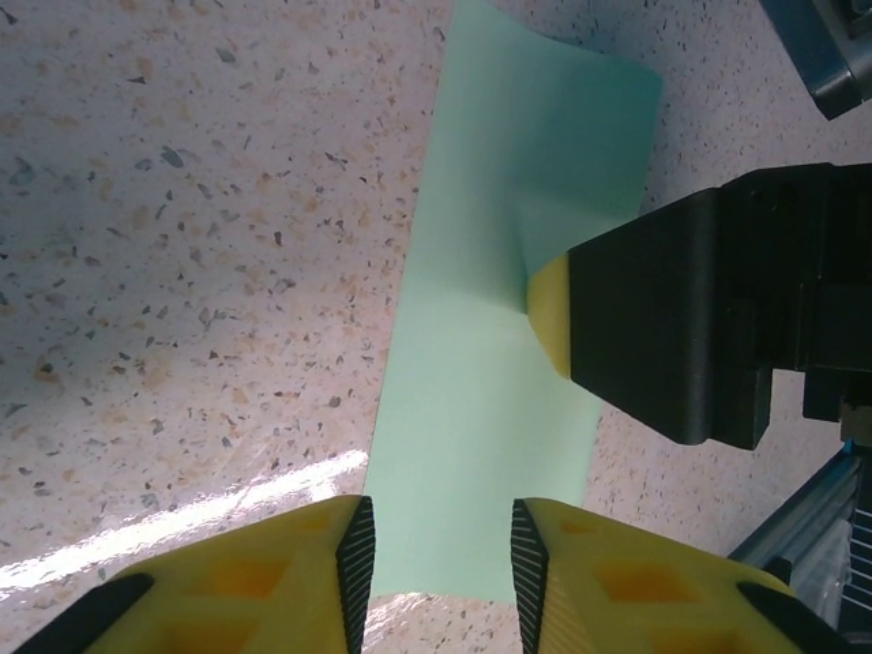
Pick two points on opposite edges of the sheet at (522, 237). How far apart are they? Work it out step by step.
Real span ≈ 20.2 cm
Opposite edges: (456, 594), (559, 43)
Span in pixels = √((559 - 456)² + (594 - 43)²) = 561 px
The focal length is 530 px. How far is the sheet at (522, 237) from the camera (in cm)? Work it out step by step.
Depth = focal length × real span / span in pixels = 530 × 20.2 / 561 = 19.1 cm
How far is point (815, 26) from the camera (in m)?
0.130
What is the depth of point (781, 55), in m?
0.296
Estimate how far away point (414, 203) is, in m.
0.157
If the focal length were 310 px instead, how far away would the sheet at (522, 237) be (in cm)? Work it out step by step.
Depth = focal length × real span / span in pixels = 310 × 20.2 / 561 = 11.2 cm
